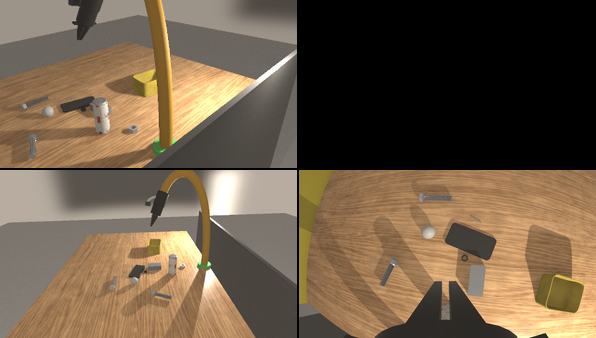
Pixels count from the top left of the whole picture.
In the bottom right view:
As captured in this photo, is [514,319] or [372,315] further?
[372,315]

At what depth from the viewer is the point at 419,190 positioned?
487 millimetres

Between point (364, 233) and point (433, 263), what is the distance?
32.8 cm

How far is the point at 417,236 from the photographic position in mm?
467

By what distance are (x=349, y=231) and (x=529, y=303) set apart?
0.789 meters

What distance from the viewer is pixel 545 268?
1.259 ft

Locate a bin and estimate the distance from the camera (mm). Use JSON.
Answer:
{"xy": [560, 293], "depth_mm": 361}

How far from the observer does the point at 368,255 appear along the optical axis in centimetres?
49.7

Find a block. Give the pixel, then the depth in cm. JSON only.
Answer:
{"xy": [476, 280], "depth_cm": 38.9}

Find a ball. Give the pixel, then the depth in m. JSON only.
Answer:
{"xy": [428, 231], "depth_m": 0.416}

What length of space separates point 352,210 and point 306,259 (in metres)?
0.552

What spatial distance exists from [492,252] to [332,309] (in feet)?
2.664

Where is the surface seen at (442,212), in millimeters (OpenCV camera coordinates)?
(-16, -144, 461)

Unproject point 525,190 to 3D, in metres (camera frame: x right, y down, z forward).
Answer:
(0.289, -0.238, 0.420)

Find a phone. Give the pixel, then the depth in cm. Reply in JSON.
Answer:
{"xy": [470, 241], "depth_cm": 42.7}

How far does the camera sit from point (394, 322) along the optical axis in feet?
1.478

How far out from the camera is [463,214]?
1.472 ft

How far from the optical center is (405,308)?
1.472ft

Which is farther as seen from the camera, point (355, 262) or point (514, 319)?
point (355, 262)

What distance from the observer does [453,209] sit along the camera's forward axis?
456mm

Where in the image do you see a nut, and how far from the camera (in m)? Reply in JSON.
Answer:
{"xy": [462, 258], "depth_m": 0.425}

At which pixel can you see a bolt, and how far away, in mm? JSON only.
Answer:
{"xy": [389, 271], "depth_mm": 449}

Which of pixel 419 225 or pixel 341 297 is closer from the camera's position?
pixel 419 225
